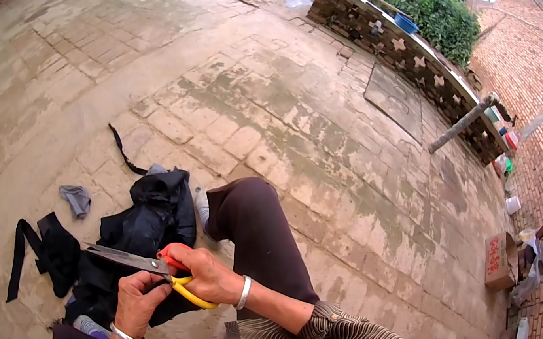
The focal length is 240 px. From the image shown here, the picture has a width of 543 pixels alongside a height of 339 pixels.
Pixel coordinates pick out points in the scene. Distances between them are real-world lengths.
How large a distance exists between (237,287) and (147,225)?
1.630ft

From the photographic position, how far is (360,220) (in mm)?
1131

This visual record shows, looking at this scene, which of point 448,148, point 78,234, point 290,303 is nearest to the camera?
point 290,303

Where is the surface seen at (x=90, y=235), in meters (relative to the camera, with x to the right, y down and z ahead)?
(-0.668, 0.239, 0.691)

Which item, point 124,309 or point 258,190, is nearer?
point 124,309

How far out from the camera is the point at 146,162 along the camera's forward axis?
91.0 cm

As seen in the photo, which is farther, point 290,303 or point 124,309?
point 290,303

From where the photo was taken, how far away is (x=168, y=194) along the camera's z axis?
79.0 cm

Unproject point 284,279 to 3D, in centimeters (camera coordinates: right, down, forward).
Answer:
(2.5, 21.0, 42.9)

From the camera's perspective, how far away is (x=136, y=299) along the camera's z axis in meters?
0.266

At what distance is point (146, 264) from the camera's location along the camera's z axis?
0.816ft

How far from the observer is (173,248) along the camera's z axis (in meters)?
0.312

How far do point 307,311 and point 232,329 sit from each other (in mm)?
196

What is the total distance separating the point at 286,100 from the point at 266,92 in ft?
0.396

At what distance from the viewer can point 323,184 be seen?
1.167m

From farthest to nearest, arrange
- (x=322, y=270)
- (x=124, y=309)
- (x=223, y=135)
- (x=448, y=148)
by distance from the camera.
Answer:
(x=448, y=148), (x=223, y=135), (x=322, y=270), (x=124, y=309)

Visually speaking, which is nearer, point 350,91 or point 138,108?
point 138,108

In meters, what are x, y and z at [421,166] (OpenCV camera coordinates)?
(1.105, -0.035, 1.553)

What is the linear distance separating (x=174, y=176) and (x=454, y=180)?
2.135 m

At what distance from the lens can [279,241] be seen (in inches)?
17.77

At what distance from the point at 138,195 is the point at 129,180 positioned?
0.559 feet

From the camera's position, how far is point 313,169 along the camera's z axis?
120.0 centimetres

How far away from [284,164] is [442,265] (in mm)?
1236
